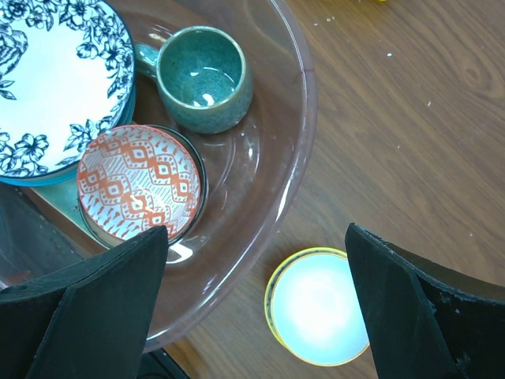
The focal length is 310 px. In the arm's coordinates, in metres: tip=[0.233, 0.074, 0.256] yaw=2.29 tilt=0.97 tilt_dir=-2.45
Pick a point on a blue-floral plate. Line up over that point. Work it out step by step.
Blue-floral plate: pixel (67, 62)
Going straight down, the gripper lands at: (252, 228)
Gap right in the image ≈ -0.200 m
Gap up in the image ≈ 0.178 m
Image right, in the arm's axes = (cos(yaw), sin(yaw)) = (cos(2.29), sin(2.29)) = (-0.659, 0.752)
Image up, in the arm's axes = (-sin(yaw), cos(yaw)) = (-0.752, -0.659)
Move = gap right × image right + gap up × image up = -0.200 × (-0.659, 0.752) + 0.178 × (-0.752, -0.659) = (-0.002, -0.268) m
Goal = tip + move = (0.233, 0.074) + (-0.002, -0.268) = (0.231, -0.194) m
Length of the move = √((-0.002)² + (-0.268)²) = 0.268 m
Lined up already (within 0.02 m)? 0.268 ≥ 0.02, so no
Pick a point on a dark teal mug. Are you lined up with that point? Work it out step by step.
Dark teal mug: pixel (200, 70)
Going straight down, the gripper lands at: (252, 228)
Gap right in the image ≈ -0.063 m
Gap up in the image ≈ 0.197 m
Image right, in the arm's axes = (cos(yaw), sin(yaw)) = (cos(2.29), sin(2.29)) = (-0.659, 0.752)
Image up, in the arm's axes = (-sin(yaw), cos(yaw)) = (-0.752, -0.659)
Move = gap right × image right + gap up × image up = -0.063 × (-0.659, 0.752) + 0.197 × (-0.752, -0.659) = (-0.107, -0.177) m
Goal = tip + move = (0.233, 0.074) + (-0.107, -0.177) = (0.126, -0.103) m
Length of the move = √((-0.107)² + (-0.177)²) = 0.207 m
Lined up (within 0.02 m)? 0.207 ≥ 0.02, so no
